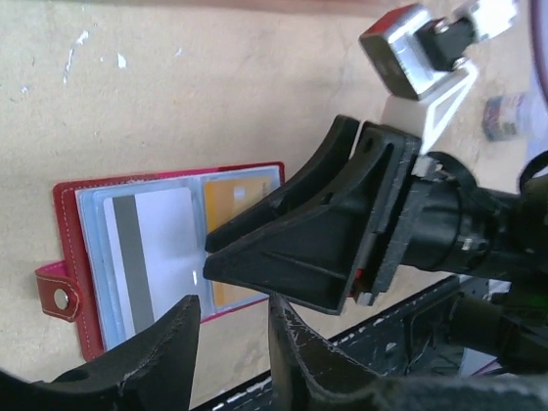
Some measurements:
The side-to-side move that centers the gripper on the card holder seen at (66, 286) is 3.2 in left.
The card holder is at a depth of 7.2 in.
